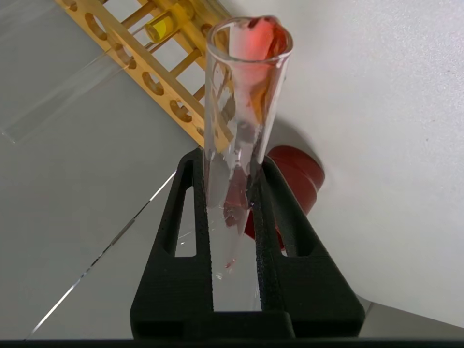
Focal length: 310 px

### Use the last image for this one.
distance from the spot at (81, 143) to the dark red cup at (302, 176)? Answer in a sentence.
A straight line from the spot at (81, 143) to the dark red cup at (302, 176) would be 0.287 meters long.

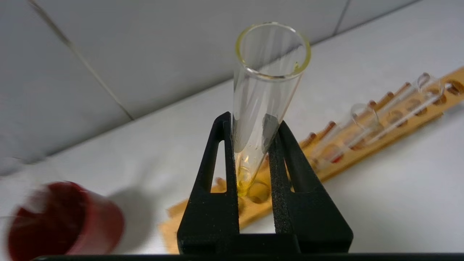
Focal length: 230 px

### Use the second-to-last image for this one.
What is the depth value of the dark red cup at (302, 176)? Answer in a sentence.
Measured from the camera, the dark red cup at (302, 176) is 0.327 meters away.

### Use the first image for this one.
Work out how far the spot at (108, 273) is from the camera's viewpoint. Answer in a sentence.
The distance between the lens and the spot at (108, 273) is 0.400 meters.

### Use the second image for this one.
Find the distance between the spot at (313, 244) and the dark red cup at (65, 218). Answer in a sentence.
Going straight from the spot at (313, 244) to the dark red cup at (65, 218) covers 0.297 meters.

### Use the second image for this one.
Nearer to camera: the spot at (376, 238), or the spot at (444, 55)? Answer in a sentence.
For the spot at (376, 238) versus the spot at (444, 55), closer to the camera is the spot at (376, 238).

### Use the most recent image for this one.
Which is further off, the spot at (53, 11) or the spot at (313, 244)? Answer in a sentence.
When the spot at (53, 11) and the spot at (313, 244) are compared by camera distance, the farther is the spot at (53, 11).

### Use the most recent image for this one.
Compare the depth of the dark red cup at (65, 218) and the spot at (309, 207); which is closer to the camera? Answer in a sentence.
Of the dark red cup at (65, 218) and the spot at (309, 207), the camera is closer to the spot at (309, 207).

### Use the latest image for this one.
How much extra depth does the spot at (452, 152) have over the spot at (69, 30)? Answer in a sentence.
The depth of the spot at (452, 152) exceeds that of the spot at (69, 30) by 0.095 meters.

